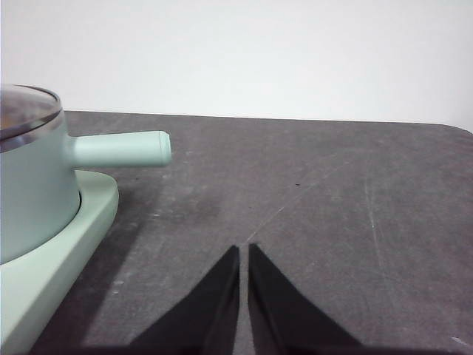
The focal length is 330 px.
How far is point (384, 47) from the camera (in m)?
0.655
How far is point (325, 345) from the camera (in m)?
0.066
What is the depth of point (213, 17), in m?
0.640
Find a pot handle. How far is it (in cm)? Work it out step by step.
Location: (137, 148)
Edge pixels: (118, 134), (118, 166)
Apparent size = 166 - 134 = 32 px
Actual size: about 2.8 cm
Distance = focal length * actual size / apparent size = 330 * 2.8 / 32 = 28.9 cm
